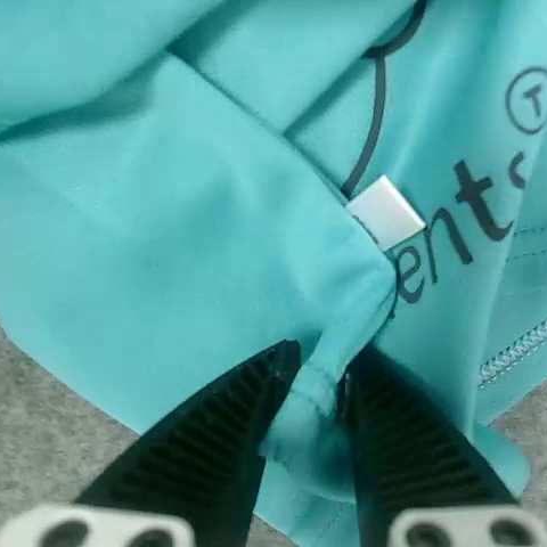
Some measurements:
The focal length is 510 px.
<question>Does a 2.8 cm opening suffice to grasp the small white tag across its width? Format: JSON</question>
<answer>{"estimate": true}</answer>
